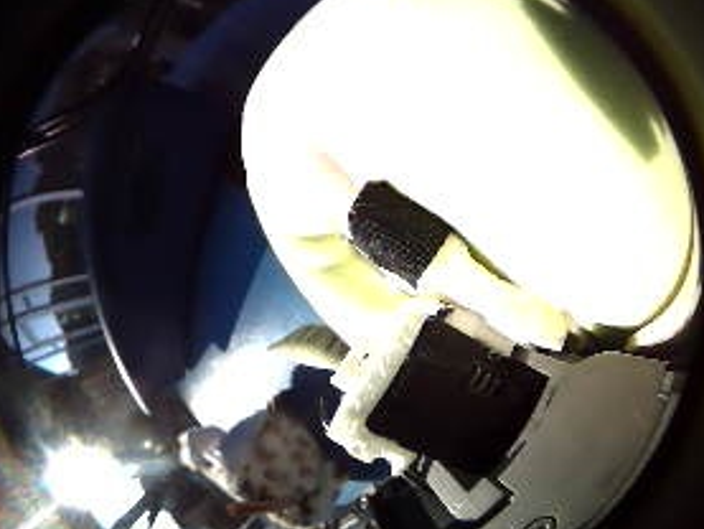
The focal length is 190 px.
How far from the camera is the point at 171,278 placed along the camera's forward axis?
122mm

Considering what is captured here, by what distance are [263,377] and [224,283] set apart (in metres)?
0.088

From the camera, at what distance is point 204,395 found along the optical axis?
0.699 feet

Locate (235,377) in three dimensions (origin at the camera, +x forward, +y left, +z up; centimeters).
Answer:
(16.2, 12.1, -11.8)

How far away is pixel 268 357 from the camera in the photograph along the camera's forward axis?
137 mm

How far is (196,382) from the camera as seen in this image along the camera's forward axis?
0.699ft

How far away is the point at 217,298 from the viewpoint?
149 mm

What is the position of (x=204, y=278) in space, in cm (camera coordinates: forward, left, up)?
(15.3, 13.8, -1.2)

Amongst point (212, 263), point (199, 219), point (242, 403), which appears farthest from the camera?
point (242, 403)

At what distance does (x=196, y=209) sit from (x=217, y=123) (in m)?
0.064

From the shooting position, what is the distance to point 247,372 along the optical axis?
152 mm

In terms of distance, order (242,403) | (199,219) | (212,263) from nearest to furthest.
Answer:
(199,219), (212,263), (242,403)

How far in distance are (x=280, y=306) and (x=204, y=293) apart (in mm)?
101

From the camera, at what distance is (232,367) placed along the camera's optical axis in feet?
0.525

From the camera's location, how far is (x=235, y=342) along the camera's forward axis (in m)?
0.149

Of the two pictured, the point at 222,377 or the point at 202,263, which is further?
the point at 222,377

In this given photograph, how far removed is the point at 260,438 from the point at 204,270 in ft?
0.485

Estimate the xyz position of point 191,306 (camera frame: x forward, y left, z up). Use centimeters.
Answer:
(17.1, 17.6, -4.5)

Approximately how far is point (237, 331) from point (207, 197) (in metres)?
0.113

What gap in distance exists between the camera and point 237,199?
0.125 meters

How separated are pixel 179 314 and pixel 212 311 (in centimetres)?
4.3

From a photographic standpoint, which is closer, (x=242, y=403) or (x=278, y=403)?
(x=278, y=403)
